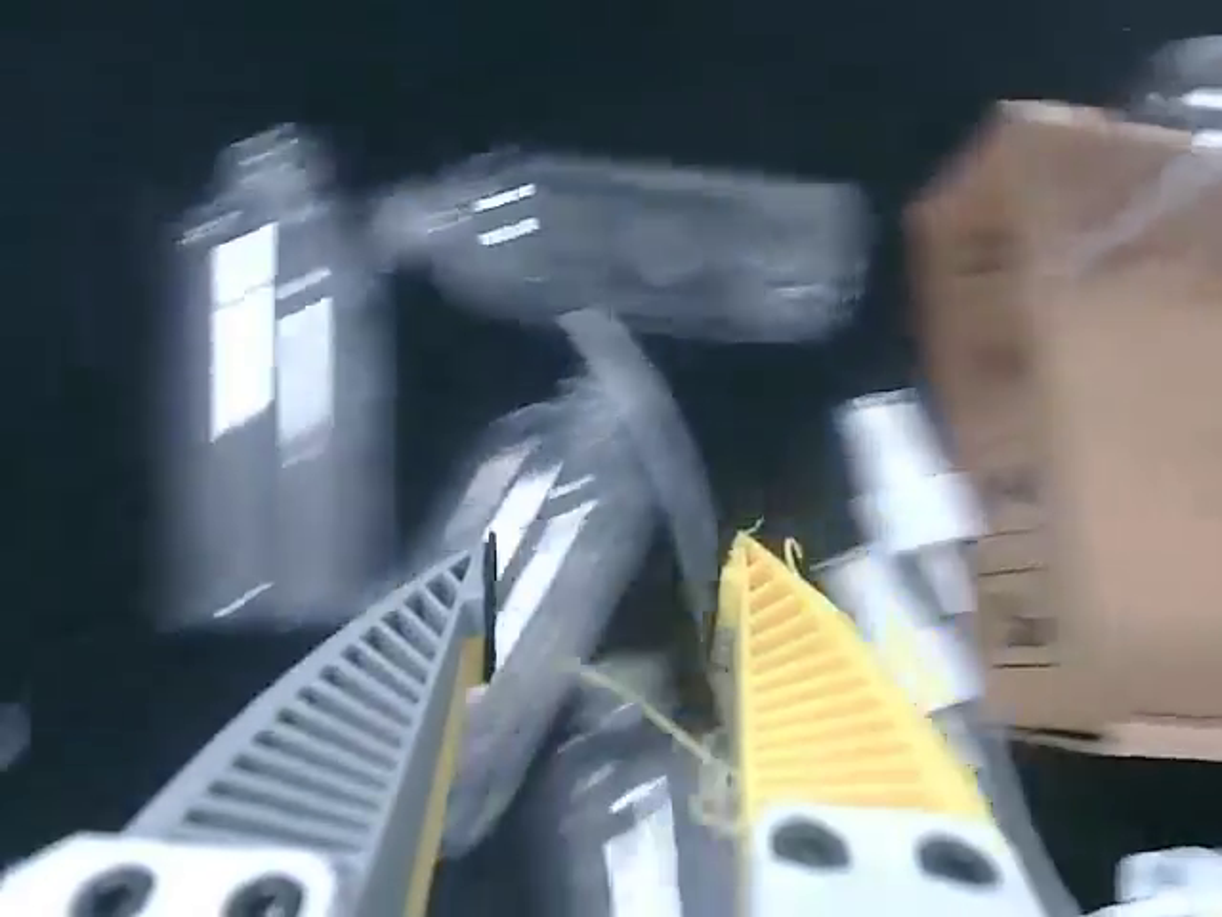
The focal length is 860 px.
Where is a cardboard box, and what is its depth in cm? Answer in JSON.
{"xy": [1089, 635], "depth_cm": 19.1}
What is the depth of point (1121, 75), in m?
0.301
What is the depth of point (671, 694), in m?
0.211
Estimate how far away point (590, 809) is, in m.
0.201
